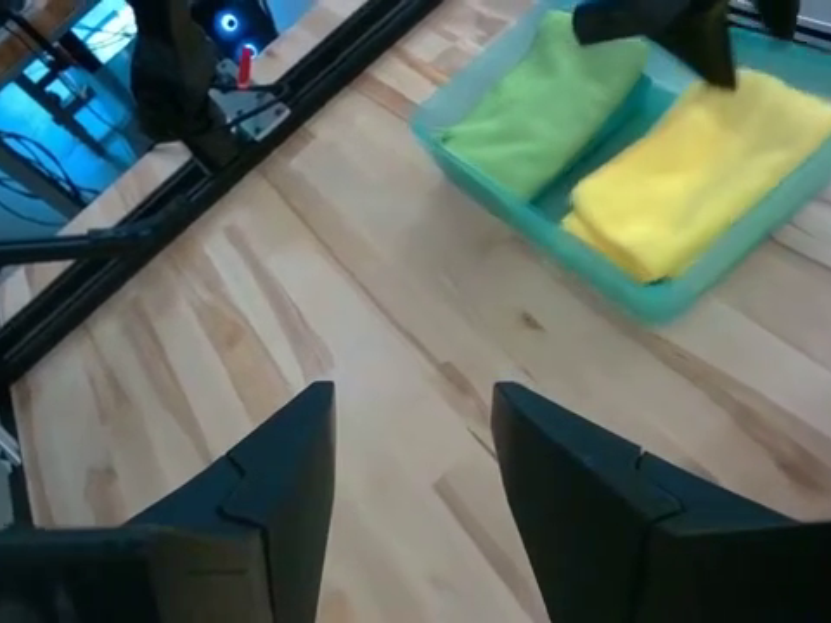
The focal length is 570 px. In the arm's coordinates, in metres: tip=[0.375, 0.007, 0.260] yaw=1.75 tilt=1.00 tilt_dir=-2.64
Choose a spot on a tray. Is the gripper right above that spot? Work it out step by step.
Tray: at (632, 288)
Spot straight below the gripper: (607, 574)
Error right in the image ≈ 0.052 m
Error up in the image ≈ 0.154 m
Image right, in the arm's axes = (cos(yaw), sin(yaw)) = (cos(1.75), sin(1.75)) = (-0.178, 0.984)
Image up, in the arm's axes = (-sin(yaw), cos(yaw)) = (-0.984, -0.178)
Move = error right × image right + error up × image up = 0.052 × (-0.178, 0.984) + 0.154 × (-0.984, -0.178) = (-0.161, 0.024) m
Goal = tip + move = (0.375, 0.007) + (-0.161, 0.024) = (0.214, 0.031) m
Distance to move = √((-0.161)² + 0.024²) = 0.163 m
Lined up (within 0.02 m)? 0.163 ≥ 0.02, so no
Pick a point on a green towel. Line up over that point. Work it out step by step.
Green towel: at (542, 106)
Spot straight below the gripper: (607, 574)
Error right in the image ≈ 0.027 m (measured in the arm's xy plane; from this camera angle, the point appears left of the landing spot)
Error up in the image ≈ 0.319 m
Image right, in the arm's axes = (cos(yaw), sin(yaw)) = (cos(1.75), sin(1.75)) = (-0.178, 0.984)
Image up, in the arm's axes = (-sin(yaw), cos(yaw)) = (-0.984, -0.178)
Move = error right × image right + error up × image up = 0.027 × (-0.178, 0.984) + 0.319 × (-0.984, -0.178) = (-0.319, -0.030) m
Goal = tip + move = (0.375, 0.007) + (-0.319, -0.030) = (0.056, -0.023) m
Distance to move = √((-0.319)² + (-0.030)²) = 0.320 m
Already lined up (within 0.02 m)? 0.320 ≥ 0.02, so no
